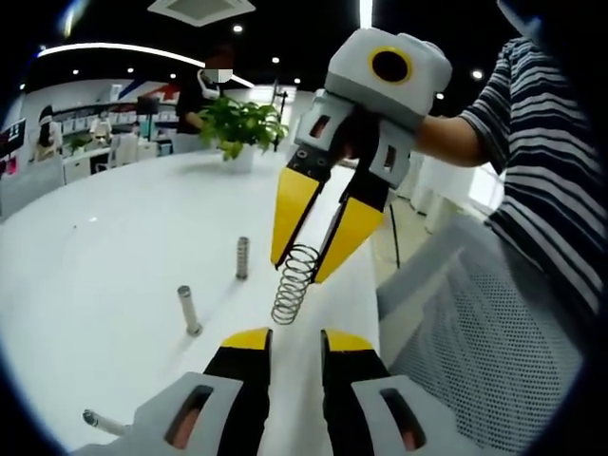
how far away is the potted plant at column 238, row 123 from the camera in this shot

65.9 cm

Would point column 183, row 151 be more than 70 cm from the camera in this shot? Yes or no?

yes

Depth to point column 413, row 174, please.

407.4 cm

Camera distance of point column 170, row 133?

354.7 cm

